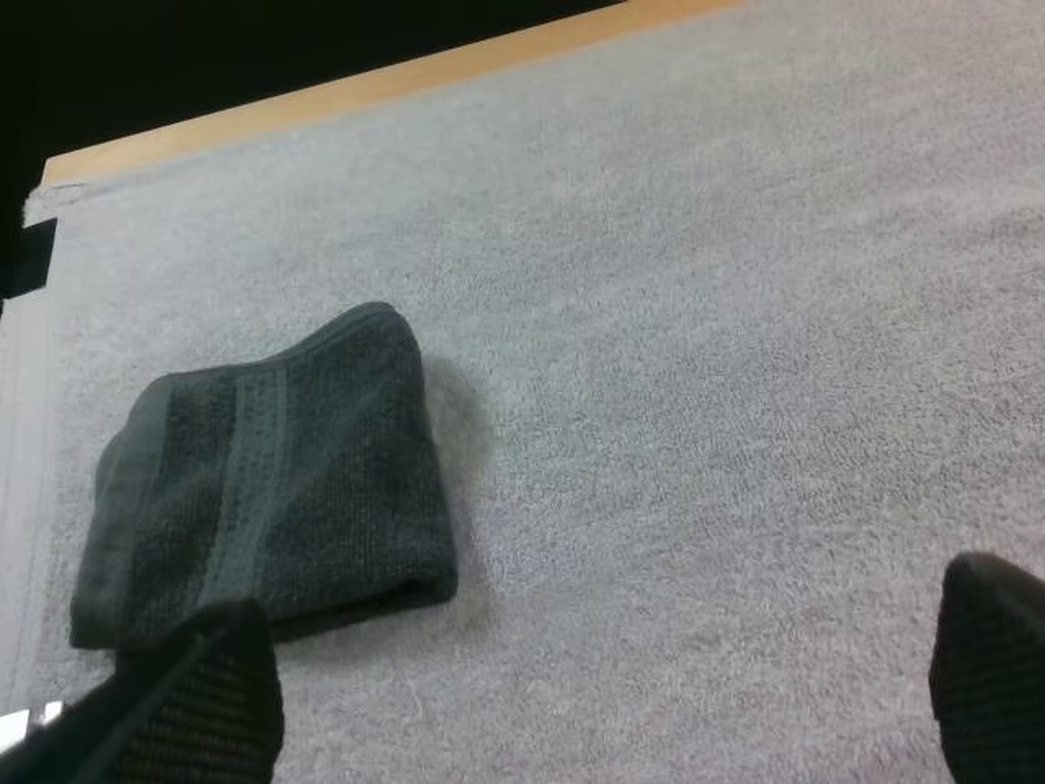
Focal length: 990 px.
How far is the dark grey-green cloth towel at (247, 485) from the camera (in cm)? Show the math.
Actual size ~ 13.4 cm
Edges: (94, 512), (435, 452)
Size in pixels = sqrt((435 - 94)**2 + (512 - 452)**2) = 346 px
Distance = focal length * actual size / size in pixels = 990 * 13.4 / 346 = 38.3 cm
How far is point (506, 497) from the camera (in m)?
0.394
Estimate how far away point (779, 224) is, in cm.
47.3
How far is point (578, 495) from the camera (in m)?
0.386
